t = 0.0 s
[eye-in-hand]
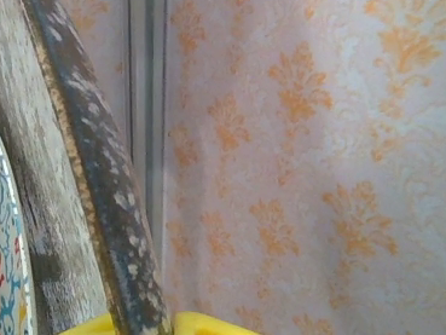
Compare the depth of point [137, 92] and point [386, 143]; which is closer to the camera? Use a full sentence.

Of point [137, 92] and point [386, 143], nearest the camera position is point [386, 143].

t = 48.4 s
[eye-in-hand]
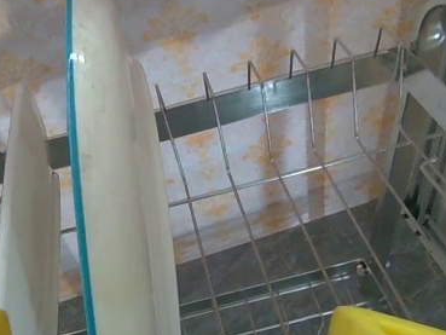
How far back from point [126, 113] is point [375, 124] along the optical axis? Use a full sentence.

The offset in depth of point [375, 124] relative to point [126, 113] is 46.1 centimeters.

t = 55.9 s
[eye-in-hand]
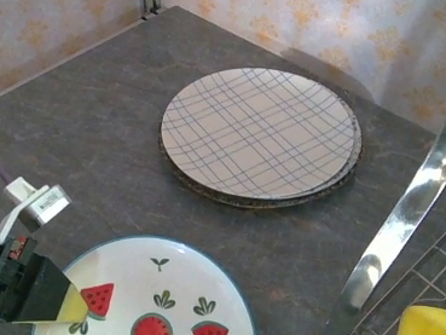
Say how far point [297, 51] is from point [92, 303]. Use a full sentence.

The real-world distance between point [297, 51] and point [92, 303] is approximately 51.7 centimeters.

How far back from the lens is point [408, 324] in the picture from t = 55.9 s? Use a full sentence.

The distance from the camera to point [408, 324] in the picture from t = 55.9 s is 9.6 centimeters.

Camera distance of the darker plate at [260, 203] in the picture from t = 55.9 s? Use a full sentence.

Looking through the camera, the darker plate at [260, 203] in the picture from t = 55.9 s is about 56.9 centimeters away.

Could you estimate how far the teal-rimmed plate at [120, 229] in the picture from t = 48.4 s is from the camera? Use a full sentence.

The teal-rimmed plate at [120, 229] in the picture from t = 48.4 s sits 10.0 centimeters from the camera.

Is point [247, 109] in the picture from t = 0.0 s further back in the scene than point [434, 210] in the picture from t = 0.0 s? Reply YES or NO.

YES

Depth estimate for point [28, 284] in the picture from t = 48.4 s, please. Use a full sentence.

The camera is separated from point [28, 284] in the picture from t = 48.4 s by 13.3 centimeters.

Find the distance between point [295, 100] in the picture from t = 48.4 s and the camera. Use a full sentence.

Seen from the camera, point [295, 100] in the picture from t = 48.4 s lies at a depth of 33.4 centimeters.

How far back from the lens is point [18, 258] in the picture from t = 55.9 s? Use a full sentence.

Looking through the camera, point [18, 258] in the picture from t = 55.9 s is about 38.1 centimeters away.

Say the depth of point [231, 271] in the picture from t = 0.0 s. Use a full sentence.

Point [231, 271] in the picture from t = 0.0 s lies at roughly 45.5 centimeters from the camera.

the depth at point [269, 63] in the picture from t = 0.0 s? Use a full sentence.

Point [269, 63] in the picture from t = 0.0 s is at a depth of 33.0 centimeters.

